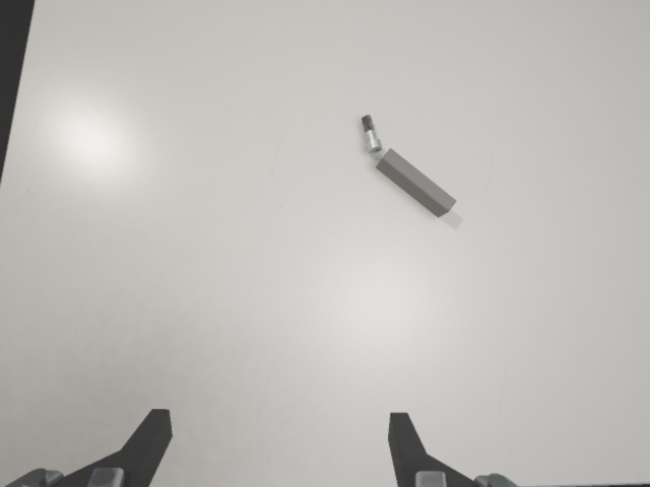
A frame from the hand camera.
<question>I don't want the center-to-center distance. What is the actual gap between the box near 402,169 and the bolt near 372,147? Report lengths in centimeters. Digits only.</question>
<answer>0.5</answer>
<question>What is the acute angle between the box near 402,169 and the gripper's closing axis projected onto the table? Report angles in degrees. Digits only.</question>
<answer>37</answer>
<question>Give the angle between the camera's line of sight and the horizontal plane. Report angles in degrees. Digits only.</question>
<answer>77</answer>
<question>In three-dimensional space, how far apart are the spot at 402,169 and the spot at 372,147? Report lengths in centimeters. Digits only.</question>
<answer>3.1</answer>
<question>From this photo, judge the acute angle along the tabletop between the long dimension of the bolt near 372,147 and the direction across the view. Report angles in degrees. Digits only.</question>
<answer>76</answer>
